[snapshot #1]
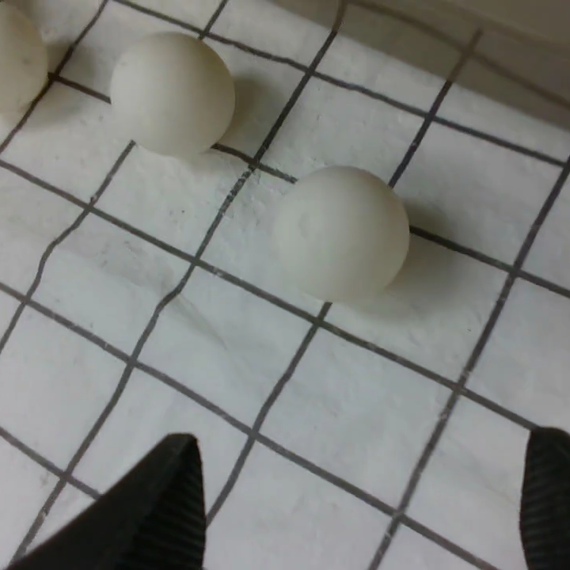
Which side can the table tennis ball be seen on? Left
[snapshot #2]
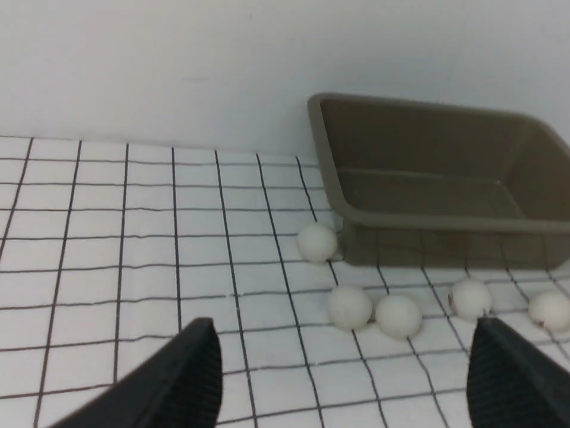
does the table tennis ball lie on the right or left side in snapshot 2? Right
